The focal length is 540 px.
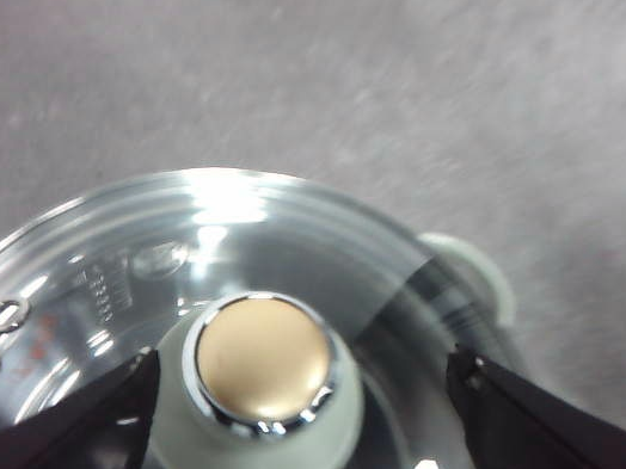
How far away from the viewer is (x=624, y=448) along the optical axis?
82mm

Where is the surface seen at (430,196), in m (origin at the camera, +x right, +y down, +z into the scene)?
(0.104, -0.034, 0.484)

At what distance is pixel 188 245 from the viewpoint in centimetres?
25.8

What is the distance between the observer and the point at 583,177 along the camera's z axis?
0.538 metres

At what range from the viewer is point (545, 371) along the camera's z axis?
398mm

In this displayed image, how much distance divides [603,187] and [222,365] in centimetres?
49.5

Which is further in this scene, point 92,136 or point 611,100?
point 611,100

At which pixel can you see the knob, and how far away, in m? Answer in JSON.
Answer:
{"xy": [262, 386], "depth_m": 0.154}

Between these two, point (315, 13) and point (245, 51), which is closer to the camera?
point (245, 51)

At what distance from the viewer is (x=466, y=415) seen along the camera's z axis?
12.0 cm

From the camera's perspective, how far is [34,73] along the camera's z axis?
484 millimetres

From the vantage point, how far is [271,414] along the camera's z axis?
15.1 centimetres

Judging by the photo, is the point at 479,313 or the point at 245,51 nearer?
the point at 479,313

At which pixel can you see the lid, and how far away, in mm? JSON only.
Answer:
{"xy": [93, 278], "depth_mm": 242}

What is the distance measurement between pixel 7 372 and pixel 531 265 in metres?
0.390

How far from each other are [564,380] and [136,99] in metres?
0.418

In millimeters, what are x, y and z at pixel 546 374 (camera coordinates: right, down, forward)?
(170, 102, 397)

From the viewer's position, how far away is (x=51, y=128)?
1.474 feet

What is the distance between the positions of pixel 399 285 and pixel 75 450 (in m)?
0.197
